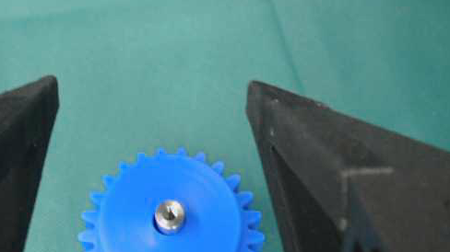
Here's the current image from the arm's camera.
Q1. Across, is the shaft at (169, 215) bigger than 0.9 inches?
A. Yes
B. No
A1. B

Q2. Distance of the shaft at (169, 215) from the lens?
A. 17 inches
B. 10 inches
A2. B

